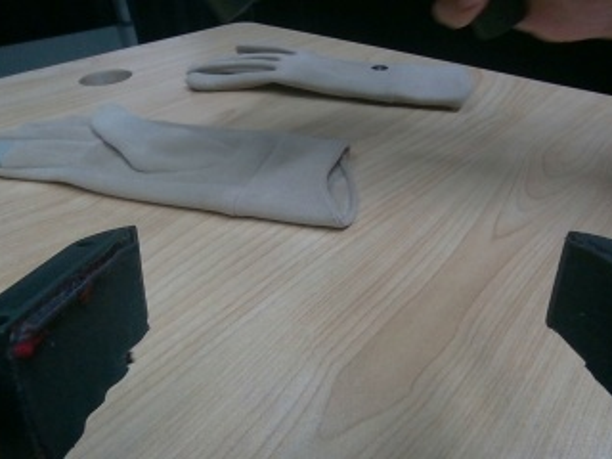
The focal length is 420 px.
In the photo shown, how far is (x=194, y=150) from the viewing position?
0.26 metres

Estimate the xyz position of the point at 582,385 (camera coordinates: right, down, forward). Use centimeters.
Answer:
(9.4, 5.3, 13.9)

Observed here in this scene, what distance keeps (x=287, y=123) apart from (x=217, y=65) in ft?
0.38

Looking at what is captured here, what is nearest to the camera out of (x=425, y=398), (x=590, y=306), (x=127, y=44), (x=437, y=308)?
(x=590, y=306)

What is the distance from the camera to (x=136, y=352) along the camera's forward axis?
0.504ft

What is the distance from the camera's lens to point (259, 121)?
1.034 feet

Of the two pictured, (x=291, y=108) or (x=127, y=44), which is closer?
(x=291, y=108)

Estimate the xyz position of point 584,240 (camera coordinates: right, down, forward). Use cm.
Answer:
(5.5, 0.2, 8.1)

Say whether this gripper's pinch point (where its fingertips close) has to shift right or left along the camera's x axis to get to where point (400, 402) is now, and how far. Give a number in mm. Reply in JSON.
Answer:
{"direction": "right", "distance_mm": 21}

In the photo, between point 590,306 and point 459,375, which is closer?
point 590,306

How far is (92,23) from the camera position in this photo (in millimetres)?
1500

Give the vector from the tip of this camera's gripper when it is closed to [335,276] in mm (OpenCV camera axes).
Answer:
(3, 13, 70)

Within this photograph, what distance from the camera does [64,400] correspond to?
64 millimetres

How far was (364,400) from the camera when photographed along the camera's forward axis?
0.14 m

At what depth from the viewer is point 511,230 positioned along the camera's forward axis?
205 mm

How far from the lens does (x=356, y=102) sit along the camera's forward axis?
0.34 meters

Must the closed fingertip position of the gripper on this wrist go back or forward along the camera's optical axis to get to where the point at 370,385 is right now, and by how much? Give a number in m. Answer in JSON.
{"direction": "forward", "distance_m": 0.028}

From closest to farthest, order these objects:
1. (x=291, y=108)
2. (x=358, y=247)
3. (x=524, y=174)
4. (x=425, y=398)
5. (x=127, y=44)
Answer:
(x=425, y=398)
(x=358, y=247)
(x=524, y=174)
(x=291, y=108)
(x=127, y=44)

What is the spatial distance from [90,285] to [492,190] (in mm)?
219

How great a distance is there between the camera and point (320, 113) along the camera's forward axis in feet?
1.06

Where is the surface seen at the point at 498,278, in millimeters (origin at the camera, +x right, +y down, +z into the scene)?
(84, 21, 180)

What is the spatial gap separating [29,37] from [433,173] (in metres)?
1.61

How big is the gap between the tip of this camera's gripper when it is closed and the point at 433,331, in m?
0.07

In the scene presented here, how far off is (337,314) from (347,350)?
0.69 inches

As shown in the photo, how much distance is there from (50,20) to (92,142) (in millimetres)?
1480

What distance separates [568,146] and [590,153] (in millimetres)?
13

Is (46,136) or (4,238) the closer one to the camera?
(4,238)
